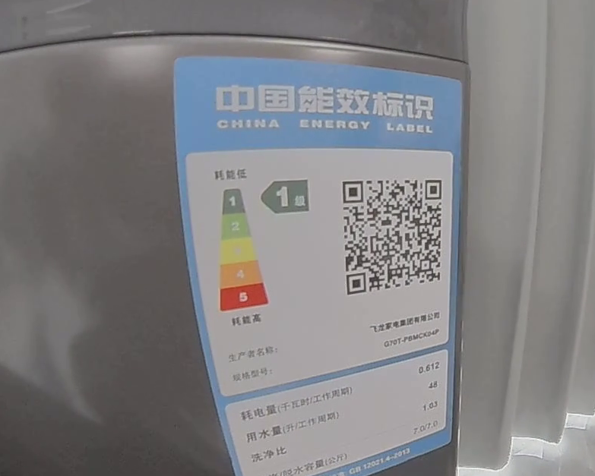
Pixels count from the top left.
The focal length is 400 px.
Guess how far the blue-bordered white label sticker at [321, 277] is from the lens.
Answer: 3.7 inches.
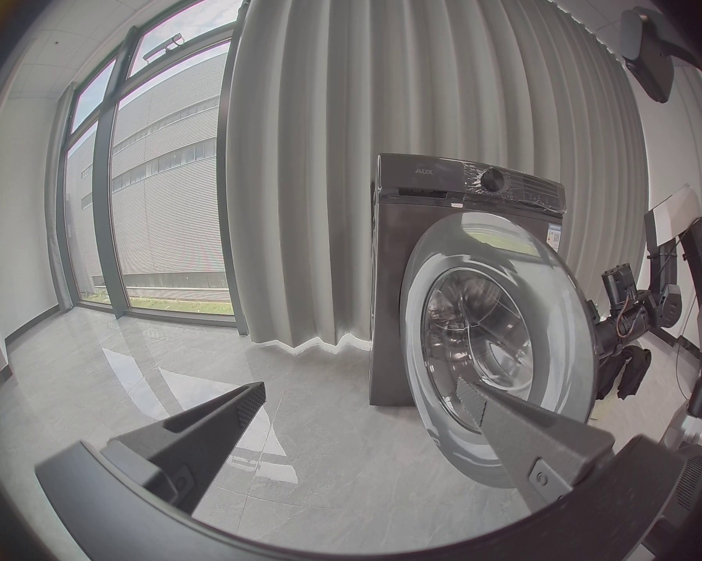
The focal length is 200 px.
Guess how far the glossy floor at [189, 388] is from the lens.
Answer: 28.2 inches.
